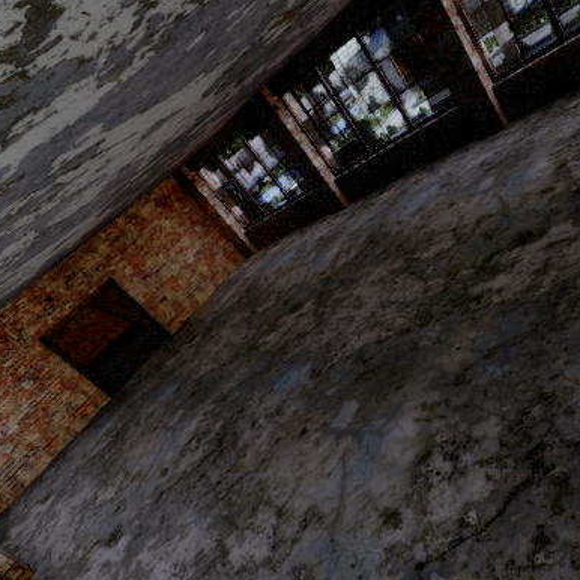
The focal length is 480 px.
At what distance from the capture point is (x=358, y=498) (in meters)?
3.71

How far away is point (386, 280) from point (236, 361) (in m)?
3.23

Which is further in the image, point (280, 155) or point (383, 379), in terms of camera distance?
point (280, 155)

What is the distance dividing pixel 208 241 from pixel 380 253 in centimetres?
888

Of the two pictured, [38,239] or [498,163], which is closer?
[38,239]

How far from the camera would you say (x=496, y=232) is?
5777mm

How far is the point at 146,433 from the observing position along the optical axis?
8.89 metres

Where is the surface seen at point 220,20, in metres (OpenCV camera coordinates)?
(-0.43, -1.78, 3.66)

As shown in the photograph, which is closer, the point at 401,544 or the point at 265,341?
the point at 401,544

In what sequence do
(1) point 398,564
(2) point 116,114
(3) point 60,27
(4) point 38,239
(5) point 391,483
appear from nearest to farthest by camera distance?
(3) point 60,27 < (1) point 398,564 < (5) point 391,483 < (2) point 116,114 < (4) point 38,239

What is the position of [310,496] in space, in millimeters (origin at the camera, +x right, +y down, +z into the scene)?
(184, 1877, 4166)

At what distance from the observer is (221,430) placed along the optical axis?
6709 mm

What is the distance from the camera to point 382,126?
28300mm

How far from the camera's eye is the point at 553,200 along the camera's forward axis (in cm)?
542

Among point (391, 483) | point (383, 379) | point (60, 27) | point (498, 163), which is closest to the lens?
point (60, 27)

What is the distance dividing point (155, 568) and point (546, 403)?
4329mm

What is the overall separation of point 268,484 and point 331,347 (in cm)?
216

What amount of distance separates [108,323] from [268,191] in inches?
915

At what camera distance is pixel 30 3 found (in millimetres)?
1768

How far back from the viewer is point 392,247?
7.86 m

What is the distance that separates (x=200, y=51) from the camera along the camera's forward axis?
4.07 metres

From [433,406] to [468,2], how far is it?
2817cm

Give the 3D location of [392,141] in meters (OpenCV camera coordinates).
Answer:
(2.31, -3.16, 10.80)
